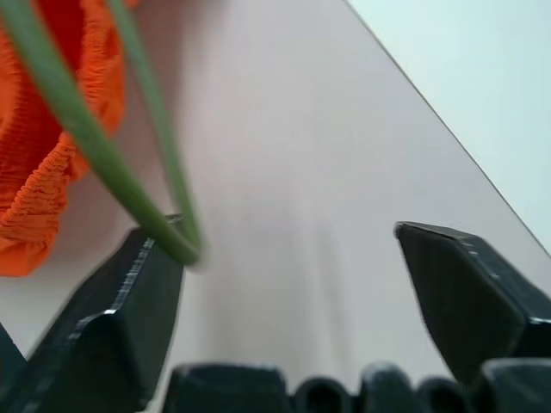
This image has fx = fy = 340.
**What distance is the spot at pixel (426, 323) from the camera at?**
8.4 centimeters

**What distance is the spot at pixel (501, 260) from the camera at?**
6.7 centimeters

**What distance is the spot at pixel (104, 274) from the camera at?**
6.3 centimeters

